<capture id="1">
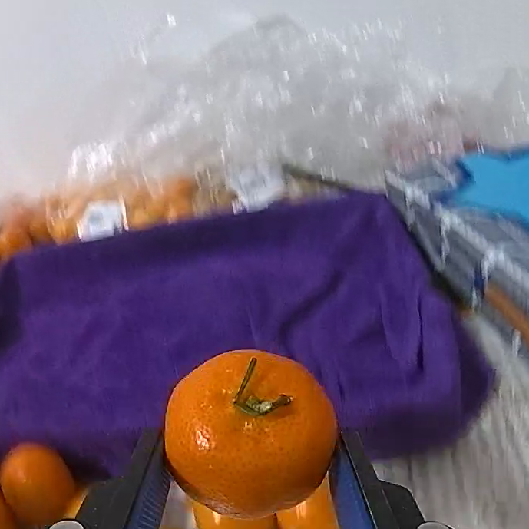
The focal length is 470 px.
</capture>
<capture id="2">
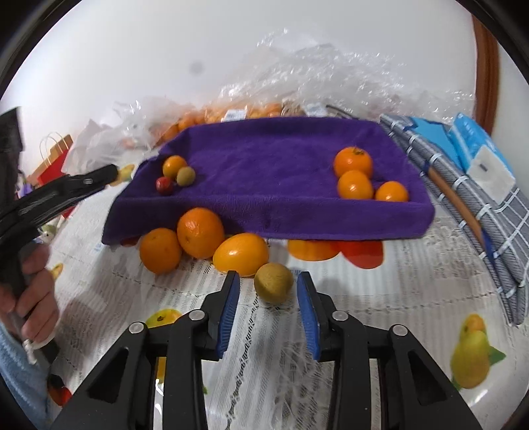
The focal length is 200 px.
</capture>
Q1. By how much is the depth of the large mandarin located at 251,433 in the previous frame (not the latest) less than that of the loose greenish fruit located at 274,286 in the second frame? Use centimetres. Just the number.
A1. 2.1

